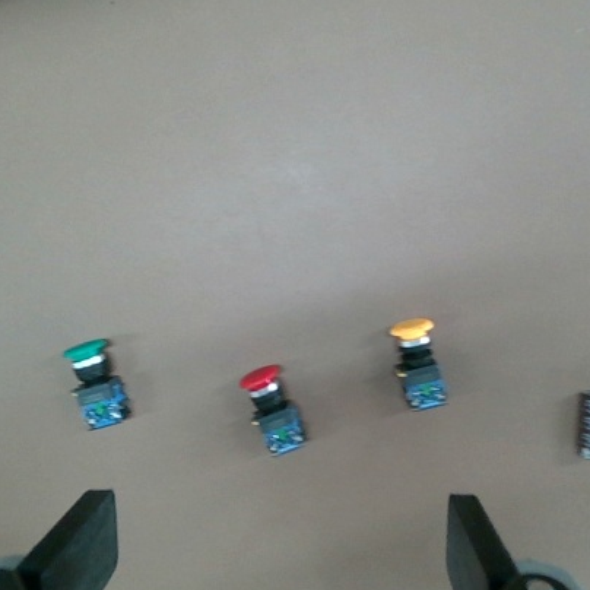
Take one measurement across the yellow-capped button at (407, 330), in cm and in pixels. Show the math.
Real span ≈ 3.5 cm
Opposite edges: (390, 330), (428, 330)
Apparent span = 428 - 390 = 38 px
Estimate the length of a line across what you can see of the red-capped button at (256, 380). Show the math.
Real span ≈ 4.1 cm
Opposite edges: (241, 388), (281, 368)
Apparent span = √((281 - 241)² + (388 - 368)²) = 45 px
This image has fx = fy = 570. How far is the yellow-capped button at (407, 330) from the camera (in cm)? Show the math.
Distance = focal length × real span / apparent span = 570 × 3.5 / 38 = 52.5 cm
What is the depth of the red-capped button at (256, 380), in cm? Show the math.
Distance = focal length × real span / apparent span = 570 × 4.1 / 45 = 51.9 cm
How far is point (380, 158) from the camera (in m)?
0.52
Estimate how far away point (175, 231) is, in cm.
52.3
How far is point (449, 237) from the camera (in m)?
0.53
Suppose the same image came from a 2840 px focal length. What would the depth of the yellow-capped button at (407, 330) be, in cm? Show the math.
Distance = focal length × real span / apparent span = 2840 × 3.5 / 38 = 261.6 cm
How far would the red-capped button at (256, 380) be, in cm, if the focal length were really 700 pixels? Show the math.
Distance = focal length × real span / apparent span = 700 × 4.1 / 45 = 63.8 cm
